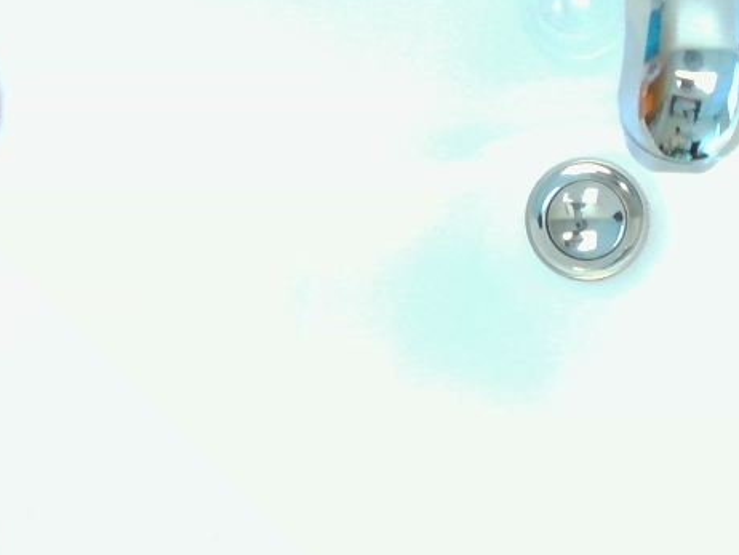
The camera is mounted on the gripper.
> What's the distance to the round chrome drain at (587, 216) from the camera position? No need to be exact. Write "None" for anything that's not in the picture.
49 cm
> distance from camera to the surface at (488, 219)? No need to be exact.
51 cm
